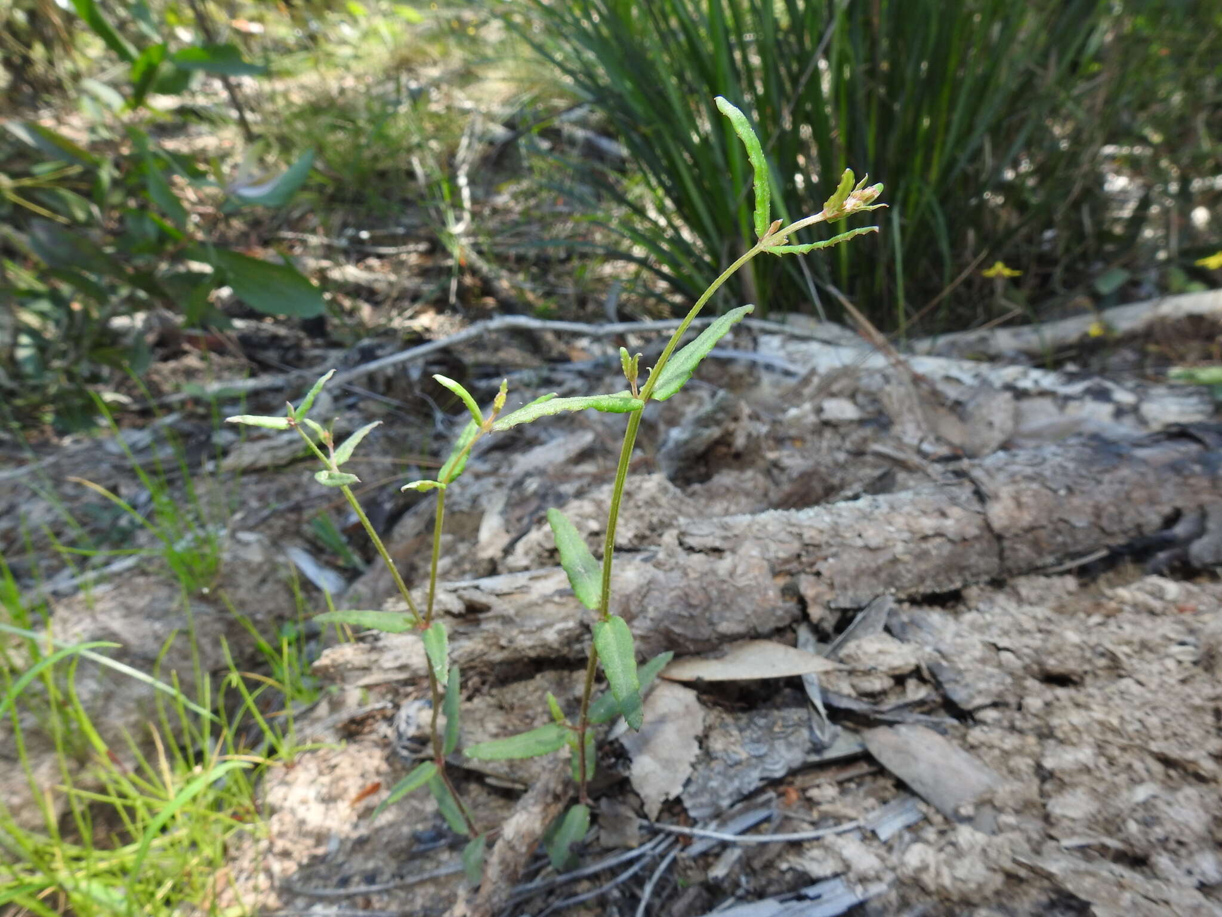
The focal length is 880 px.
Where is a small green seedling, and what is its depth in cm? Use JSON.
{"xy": [565, 531], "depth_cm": 29.2}
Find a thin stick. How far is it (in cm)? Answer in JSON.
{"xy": [753, 835], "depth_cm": 32.7}
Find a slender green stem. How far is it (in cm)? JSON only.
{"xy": [621, 483], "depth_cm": 24.6}
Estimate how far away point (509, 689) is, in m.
0.395
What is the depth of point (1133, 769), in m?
0.306
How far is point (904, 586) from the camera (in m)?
0.390
